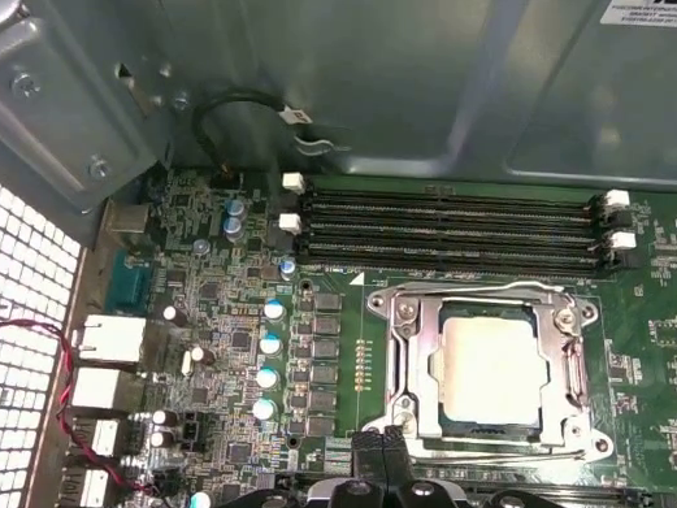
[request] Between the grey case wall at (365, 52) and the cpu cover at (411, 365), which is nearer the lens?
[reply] grey case wall
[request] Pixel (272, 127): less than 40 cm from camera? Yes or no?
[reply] Yes.
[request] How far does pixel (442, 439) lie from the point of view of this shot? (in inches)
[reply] 8.1
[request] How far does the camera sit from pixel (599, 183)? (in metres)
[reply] 0.245
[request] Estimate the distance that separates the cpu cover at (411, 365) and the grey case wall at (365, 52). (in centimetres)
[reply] 12.4
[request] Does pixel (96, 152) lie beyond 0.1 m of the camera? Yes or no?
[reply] Yes.
